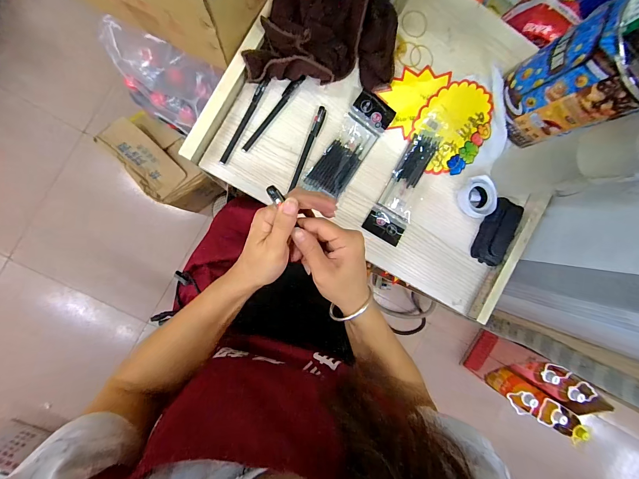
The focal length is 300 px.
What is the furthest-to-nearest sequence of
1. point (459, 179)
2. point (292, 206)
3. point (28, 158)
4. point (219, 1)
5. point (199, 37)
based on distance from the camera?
point (28, 158) → point (459, 179) → point (199, 37) → point (219, 1) → point (292, 206)

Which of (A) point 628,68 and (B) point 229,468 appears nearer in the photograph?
(B) point 229,468

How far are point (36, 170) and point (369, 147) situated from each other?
1.145 m

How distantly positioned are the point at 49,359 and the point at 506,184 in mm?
1498

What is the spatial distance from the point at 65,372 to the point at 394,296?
4.071 feet

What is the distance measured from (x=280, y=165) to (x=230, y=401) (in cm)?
31.2

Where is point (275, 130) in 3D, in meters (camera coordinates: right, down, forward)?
(-0.065, -0.161, 0.437)

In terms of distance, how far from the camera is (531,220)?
477 millimetres

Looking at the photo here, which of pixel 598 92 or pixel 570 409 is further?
pixel 570 409

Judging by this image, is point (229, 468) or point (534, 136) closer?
point (229, 468)

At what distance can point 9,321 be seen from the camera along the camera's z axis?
100.2cm

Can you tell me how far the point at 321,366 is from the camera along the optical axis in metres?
0.352

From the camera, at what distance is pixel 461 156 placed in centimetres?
48.0

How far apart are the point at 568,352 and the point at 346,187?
1.888ft

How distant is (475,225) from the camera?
489 millimetres

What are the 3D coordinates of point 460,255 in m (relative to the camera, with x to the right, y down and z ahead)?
(0.234, 0.026, 0.492)

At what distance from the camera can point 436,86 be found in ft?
1.523

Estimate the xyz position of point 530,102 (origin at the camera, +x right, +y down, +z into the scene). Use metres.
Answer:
(0.299, -0.193, 0.419)

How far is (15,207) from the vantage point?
3.340 feet

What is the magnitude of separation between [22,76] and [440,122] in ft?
4.326

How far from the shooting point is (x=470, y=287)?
1.621ft

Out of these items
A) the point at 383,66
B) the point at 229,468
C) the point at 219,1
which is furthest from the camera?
the point at 383,66

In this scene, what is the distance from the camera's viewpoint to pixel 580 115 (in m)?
0.377
